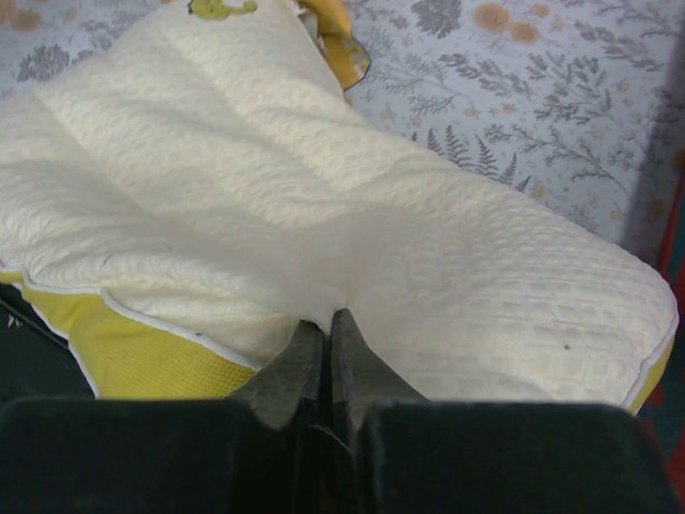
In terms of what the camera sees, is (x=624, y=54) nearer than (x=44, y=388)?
No

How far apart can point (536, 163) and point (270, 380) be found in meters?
0.454

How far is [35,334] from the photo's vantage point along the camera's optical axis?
0.410 m

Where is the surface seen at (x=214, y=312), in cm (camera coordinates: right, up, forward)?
(-4.4, -1.9, 15.8)

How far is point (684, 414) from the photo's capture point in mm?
321

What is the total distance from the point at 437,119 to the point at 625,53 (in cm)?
22.9

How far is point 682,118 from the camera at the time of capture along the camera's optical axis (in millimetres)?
490

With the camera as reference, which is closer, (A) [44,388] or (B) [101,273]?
(B) [101,273]

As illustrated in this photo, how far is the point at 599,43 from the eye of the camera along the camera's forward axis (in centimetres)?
51.5

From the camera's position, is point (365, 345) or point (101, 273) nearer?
point (365, 345)

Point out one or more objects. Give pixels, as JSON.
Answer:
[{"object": "pillow", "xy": [300, 193]}]

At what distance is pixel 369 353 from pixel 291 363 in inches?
0.69

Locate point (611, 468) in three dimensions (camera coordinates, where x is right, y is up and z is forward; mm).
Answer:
(18, -14, 31)

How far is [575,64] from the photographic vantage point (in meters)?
0.506

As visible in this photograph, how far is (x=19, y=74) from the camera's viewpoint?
1.602 feet

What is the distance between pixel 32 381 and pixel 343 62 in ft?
1.375

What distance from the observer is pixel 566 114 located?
0.489 metres

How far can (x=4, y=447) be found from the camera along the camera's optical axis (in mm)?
31
